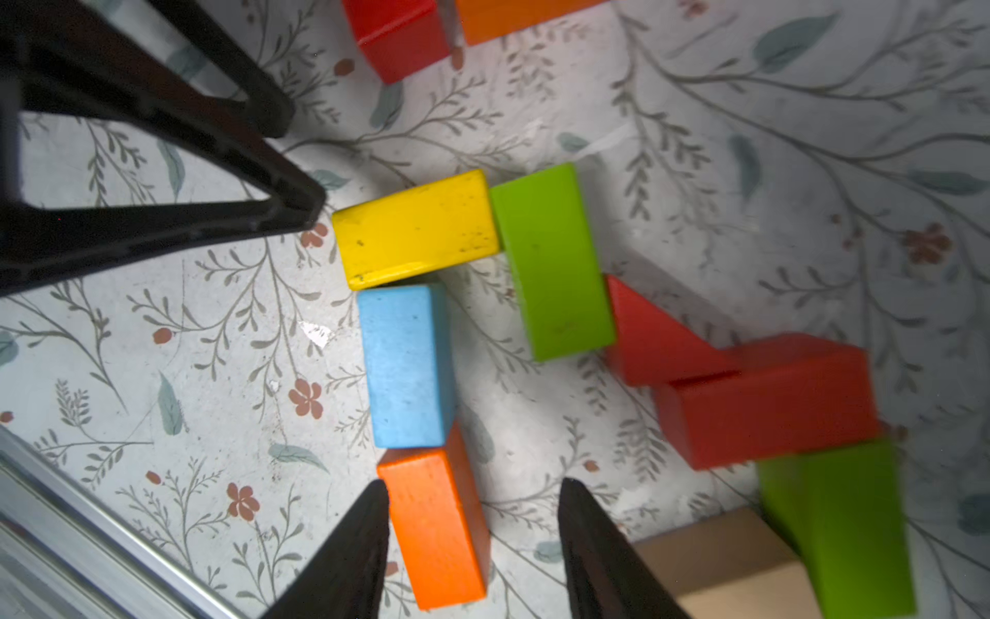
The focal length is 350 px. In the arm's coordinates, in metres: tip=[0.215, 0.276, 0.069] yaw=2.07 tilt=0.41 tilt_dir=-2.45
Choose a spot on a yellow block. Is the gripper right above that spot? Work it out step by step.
Yellow block: pixel (428, 228)
Where the gripper would land: (493, 414)
Error right in the image ≈ -0.022 m
Error up in the image ≈ 0.074 m
Image right, in the arm's axes = (cos(yaw), sin(yaw)) = (cos(2.07), sin(2.07)) = (-0.479, 0.878)
Image up, in the arm's axes = (-sin(yaw), cos(yaw)) = (-0.878, -0.479)
Move = error right * image right + error up * image up = -0.022 * (-0.479, 0.878) + 0.074 * (-0.878, -0.479) = (-0.054, -0.055) m
Target = tip + move = (0.215, 0.276) + (-0.054, -0.055) = (0.161, 0.221) m
Distance to move = sqrt((-0.054)^2 + (-0.055)^2) = 0.077 m
Lined up (within 0.02 m)? 0.077 >= 0.02, so no
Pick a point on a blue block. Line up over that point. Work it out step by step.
Blue block: pixel (403, 312)
Where the gripper would land: (493, 414)
Error right in the image ≈ -0.031 m
Error up in the image ≈ 0.045 m
Image right, in the arm's axes = (cos(yaw), sin(yaw)) = (cos(2.07), sin(2.07)) = (-0.479, 0.878)
Image up, in the arm's axes = (-sin(yaw), cos(yaw)) = (-0.878, -0.479)
Move = error right * image right + error up * image up = -0.031 * (-0.479, 0.878) + 0.045 * (-0.878, -0.479) = (-0.025, -0.049) m
Target = tip + move = (0.215, 0.276) + (-0.025, -0.049) = (0.190, 0.227) m
Distance to move = sqrt((-0.025)^2 + (-0.049)^2) = 0.055 m
Lined up before the move (within 0.02 m)? 0.055 >= 0.02, so no
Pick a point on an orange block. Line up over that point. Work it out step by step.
Orange block: pixel (434, 506)
Where the gripper would land: (493, 414)
Error right in the image ≈ -0.021 m
Error up in the image ≈ -0.024 m
Image right, in the arm's axes = (cos(yaw), sin(yaw)) = (cos(2.07), sin(2.07)) = (-0.479, 0.878)
Image up, in the arm's axes = (-sin(yaw), cos(yaw)) = (-0.878, -0.479)
Move = error right * image right + error up * image up = -0.021 * (-0.479, 0.878) + (-0.024) * (-0.878, -0.479) = (0.031, -0.007) m
Target = tip + move = (0.215, 0.276) + (0.031, -0.007) = (0.246, 0.269) m
Distance to move = sqrt(0.031^2 + (-0.007)^2) = 0.032 m
Lined up before the move (within 0.02 m)? 0.032 >= 0.02, so no
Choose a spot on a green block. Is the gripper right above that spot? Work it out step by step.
Green block: pixel (562, 295)
Where the gripper would land: (493, 414)
Error right in the image ≈ 0.025 m
Error up in the image ≈ 0.052 m
Image right, in the arm's axes = (cos(yaw), sin(yaw)) = (cos(2.07), sin(2.07)) = (-0.479, 0.878)
Image up, in the arm's axes = (-sin(yaw), cos(yaw)) = (-0.878, -0.479)
Move = error right * image right + error up * image up = 0.025 * (-0.479, 0.878) + 0.052 * (-0.878, -0.479) = (-0.058, -0.003) m
Target = tip + move = (0.215, 0.276) + (-0.058, -0.003) = (0.157, 0.273) m
Distance to move = sqrt((-0.058)^2 + (-0.003)^2) = 0.058 m
Lined up (within 0.02 m)? 0.058 >= 0.02, so no
